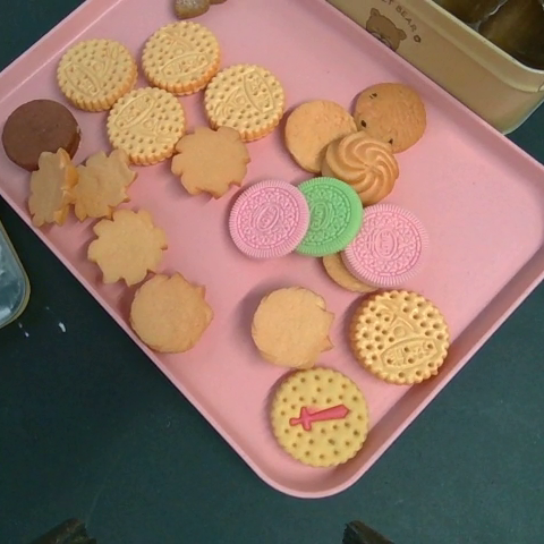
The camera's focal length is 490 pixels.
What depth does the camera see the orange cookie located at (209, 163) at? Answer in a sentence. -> The distance from the camera to the orange cookie located at (209, 163) is 27.3 centimeters.
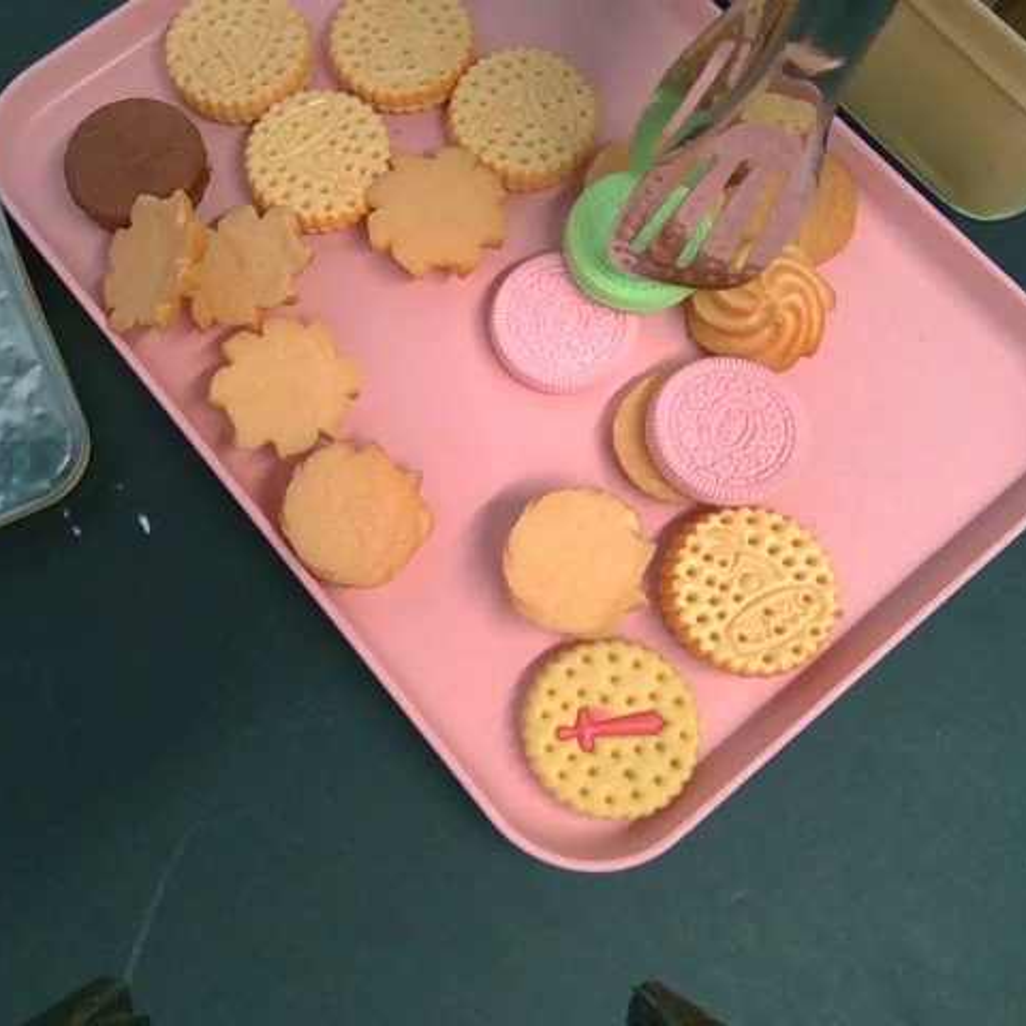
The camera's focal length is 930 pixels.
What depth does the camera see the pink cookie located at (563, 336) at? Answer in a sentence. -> The distance from the camera to the pink cookie located at (563, 336) is 27.6 centimeters.
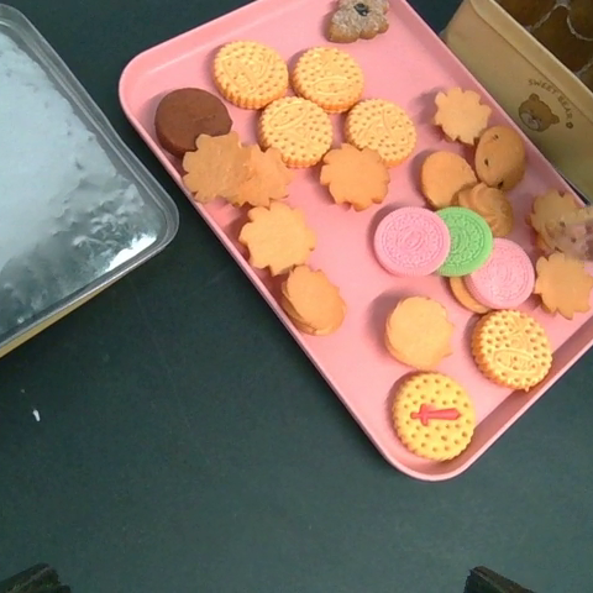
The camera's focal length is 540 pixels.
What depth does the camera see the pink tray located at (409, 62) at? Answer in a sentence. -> The distance from the camera to the pink tray located at (409, 62) is 37.4 centimeters.
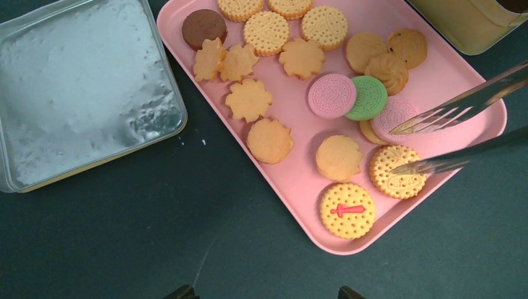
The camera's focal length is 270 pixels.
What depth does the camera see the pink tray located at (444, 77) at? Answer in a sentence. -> The distance from the camera to the pink tray located at (444, 77) is 26.1 centimeters.
